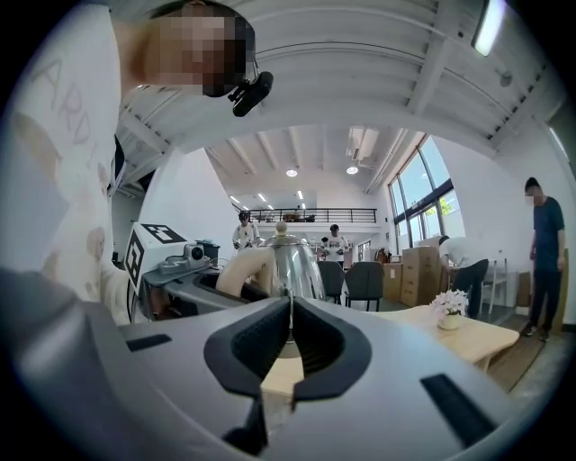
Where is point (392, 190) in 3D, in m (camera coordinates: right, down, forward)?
(4.831, -1.829, 5.372)

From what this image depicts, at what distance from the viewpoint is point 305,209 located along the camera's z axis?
709.0cm

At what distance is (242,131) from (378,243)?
707.2 cm

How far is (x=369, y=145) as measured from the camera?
4405 mm

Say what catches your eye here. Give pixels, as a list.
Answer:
- kettle (291, 261)

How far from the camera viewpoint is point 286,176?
23.468 ft

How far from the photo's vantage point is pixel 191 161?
7.976 feet

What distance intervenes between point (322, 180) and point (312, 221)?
2.242m

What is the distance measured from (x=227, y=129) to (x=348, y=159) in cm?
592.8

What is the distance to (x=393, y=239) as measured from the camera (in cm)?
501.4

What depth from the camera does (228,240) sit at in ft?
14.188

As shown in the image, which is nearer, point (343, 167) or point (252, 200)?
point (343, 167)

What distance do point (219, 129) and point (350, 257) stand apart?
753.3 cm

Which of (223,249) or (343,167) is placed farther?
(343,167)

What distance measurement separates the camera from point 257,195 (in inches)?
297.32

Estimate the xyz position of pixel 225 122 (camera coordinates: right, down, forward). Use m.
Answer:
(-0.919, -1.525, 1.524)

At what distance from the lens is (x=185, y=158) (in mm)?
2208

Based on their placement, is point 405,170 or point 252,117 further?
point 405,170
